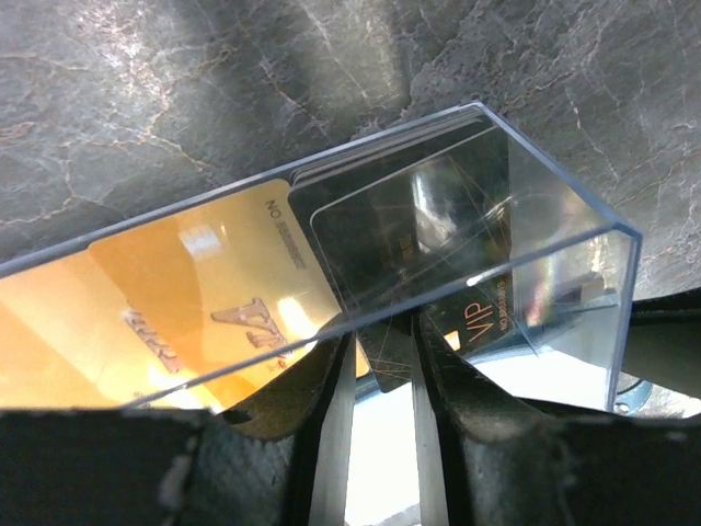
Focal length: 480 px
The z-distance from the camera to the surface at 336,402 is 8.6 centimetres.
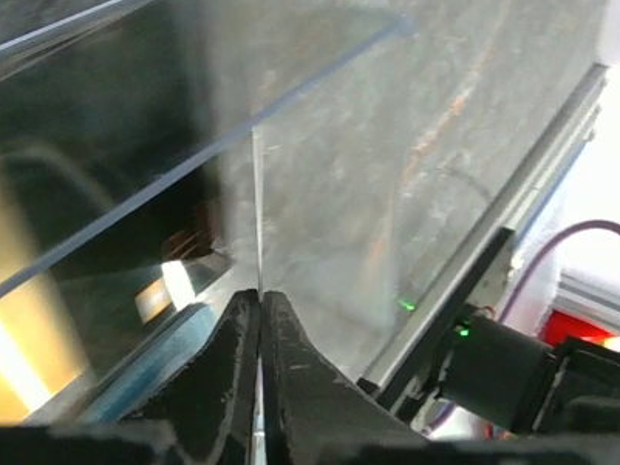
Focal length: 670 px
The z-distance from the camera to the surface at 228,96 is 19.2 centimetres.
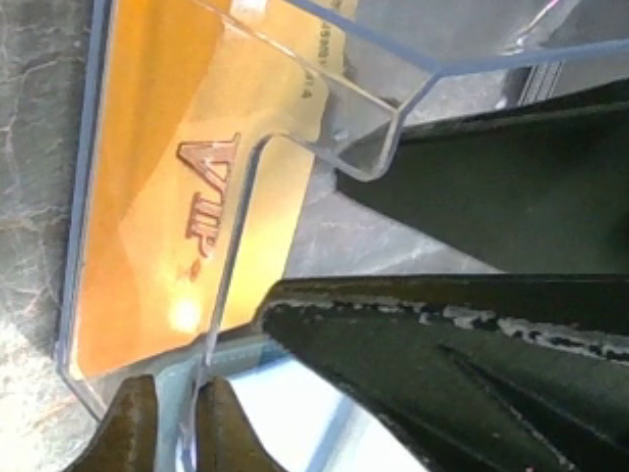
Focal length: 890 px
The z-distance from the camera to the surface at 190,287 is 19.0 centimetres.
